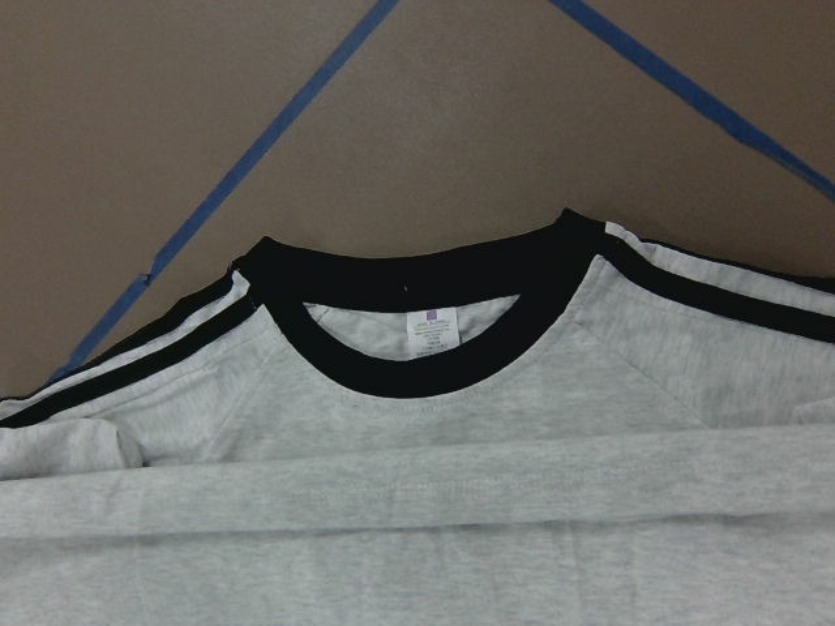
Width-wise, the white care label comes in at 26 millimetres.
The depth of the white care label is 306 millimetres.
